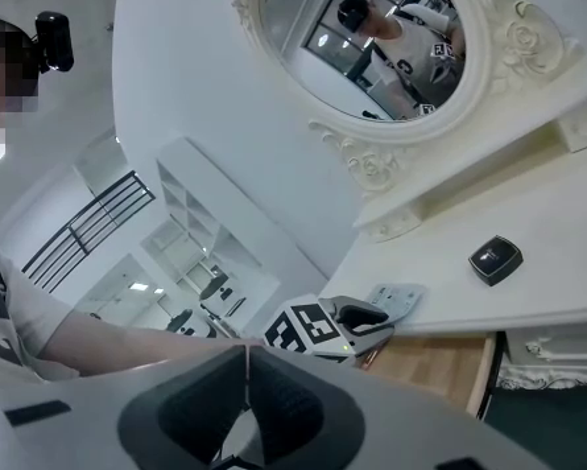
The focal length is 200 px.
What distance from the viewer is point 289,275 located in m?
1.196

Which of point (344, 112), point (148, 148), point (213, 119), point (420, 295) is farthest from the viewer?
point (148, 148)

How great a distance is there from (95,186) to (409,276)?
4.561m

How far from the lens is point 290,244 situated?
1.248 meters

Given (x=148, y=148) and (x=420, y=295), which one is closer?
(x=420, y=295)

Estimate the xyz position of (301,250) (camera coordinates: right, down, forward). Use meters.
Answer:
(0.051, 0.096, 1.271)

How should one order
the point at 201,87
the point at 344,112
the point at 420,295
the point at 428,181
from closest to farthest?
1. the point at 420,295
2. the point at 428,181
3. the point at 344,112
4. the point at 201,87

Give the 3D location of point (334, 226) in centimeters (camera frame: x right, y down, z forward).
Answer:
(19.4, -4.0, 95.5)

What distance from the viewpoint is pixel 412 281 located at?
0.382 metres

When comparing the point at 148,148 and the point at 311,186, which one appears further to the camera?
the point at 148,148

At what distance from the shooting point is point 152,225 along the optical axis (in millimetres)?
2715

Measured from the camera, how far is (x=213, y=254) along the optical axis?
1.734m

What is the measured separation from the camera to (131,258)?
248.3cm

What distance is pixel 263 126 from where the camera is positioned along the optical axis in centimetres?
77.4

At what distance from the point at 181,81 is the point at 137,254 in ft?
8.987

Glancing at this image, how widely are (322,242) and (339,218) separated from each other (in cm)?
23.5

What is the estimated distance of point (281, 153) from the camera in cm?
83.3

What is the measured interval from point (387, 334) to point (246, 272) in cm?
157.0

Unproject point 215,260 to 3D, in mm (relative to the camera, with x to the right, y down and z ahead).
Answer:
(-756, 253, 1828)

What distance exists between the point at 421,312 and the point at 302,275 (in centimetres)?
95.0

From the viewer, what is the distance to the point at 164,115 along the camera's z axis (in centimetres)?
111.2

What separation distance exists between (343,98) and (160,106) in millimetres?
1286

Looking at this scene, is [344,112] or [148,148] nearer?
[344,112]
